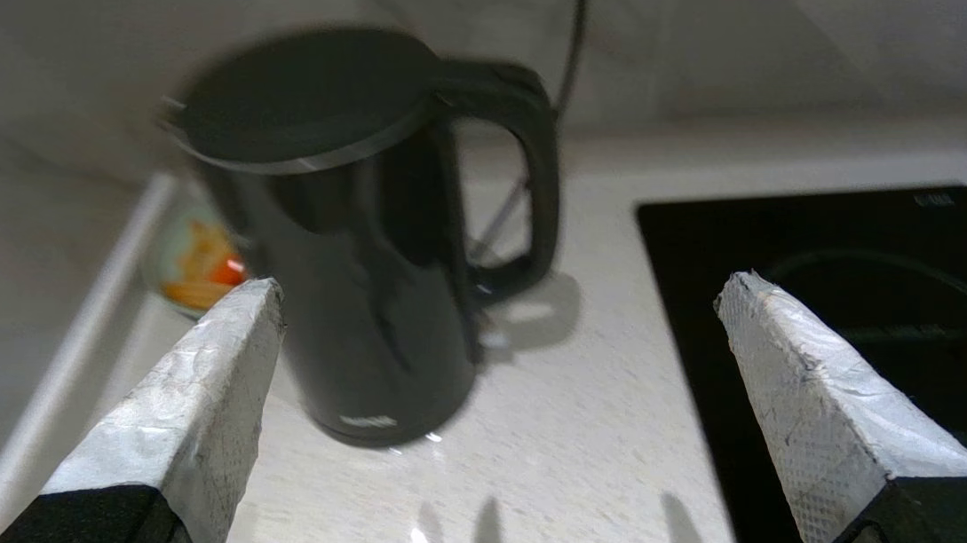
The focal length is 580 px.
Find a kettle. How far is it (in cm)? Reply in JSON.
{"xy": [311, 122], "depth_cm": 25.9}
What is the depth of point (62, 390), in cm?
43.1
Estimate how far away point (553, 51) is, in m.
0.523
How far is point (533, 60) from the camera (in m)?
0.530
